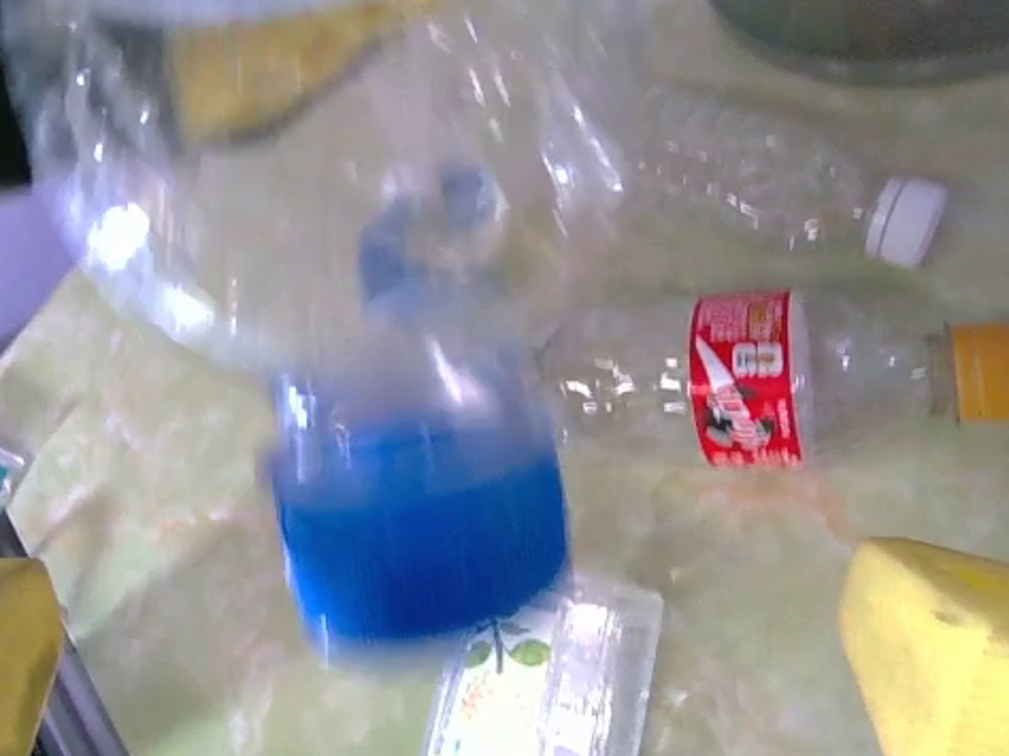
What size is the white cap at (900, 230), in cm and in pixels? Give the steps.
Actual size ≈ 3.1 cm
Edge pixels: (890, 263), (917, 180)
Apparent size = √((917 - 890)² + (263 - 180)²) = 87 px
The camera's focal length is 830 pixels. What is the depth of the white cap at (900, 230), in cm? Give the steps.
Depth = focal length · actual size / apparent size = 830 · 3.1 / 87 = 29.6 cm
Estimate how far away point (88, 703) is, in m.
0.405
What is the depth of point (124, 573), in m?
0.433
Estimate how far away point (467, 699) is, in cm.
25.4
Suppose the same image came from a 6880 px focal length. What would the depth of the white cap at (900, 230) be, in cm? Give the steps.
Depth = focal length · actual size / apparent size = 6880 · 3.1 / 87 = 245.1 cm
